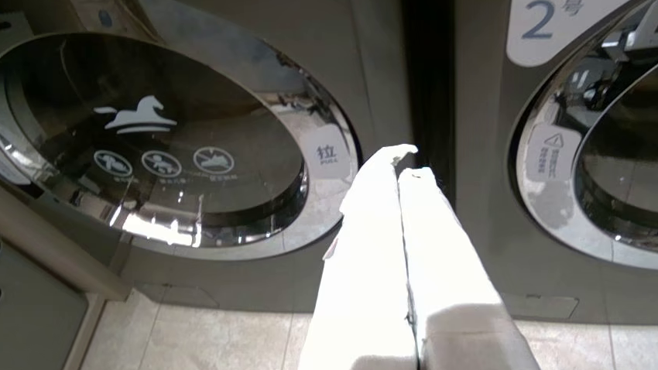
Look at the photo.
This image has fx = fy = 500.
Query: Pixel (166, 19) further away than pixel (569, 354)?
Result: no
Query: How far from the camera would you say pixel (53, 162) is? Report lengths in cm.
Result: around 75.0cm
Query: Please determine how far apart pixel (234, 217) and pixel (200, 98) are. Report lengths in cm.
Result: around 28.4cm
